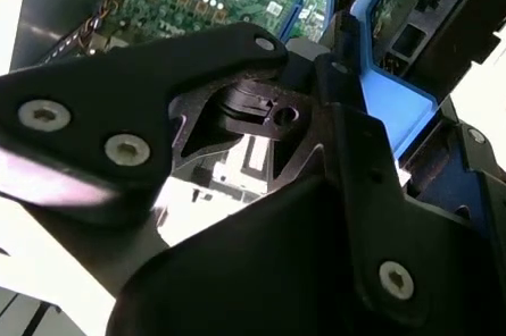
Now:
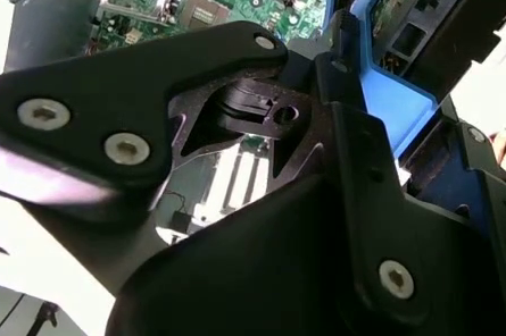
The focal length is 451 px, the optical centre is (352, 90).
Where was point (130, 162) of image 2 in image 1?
on the gripper
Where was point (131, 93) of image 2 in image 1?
on the gripper
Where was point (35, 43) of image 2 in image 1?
out of view
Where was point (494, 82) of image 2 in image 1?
out of view
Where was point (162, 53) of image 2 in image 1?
on the gripper
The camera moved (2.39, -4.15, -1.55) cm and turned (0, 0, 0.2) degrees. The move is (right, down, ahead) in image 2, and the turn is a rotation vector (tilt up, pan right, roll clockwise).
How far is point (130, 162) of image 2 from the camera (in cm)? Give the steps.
Match in image 1: it moves with the camera, so can't triangulate
Estimated depth ≈ 6.6 cm
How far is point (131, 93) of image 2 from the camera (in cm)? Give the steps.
Match in image 1: it moves with the camera, so can't triangulate
Estimated depth ≈ 7.7 cm
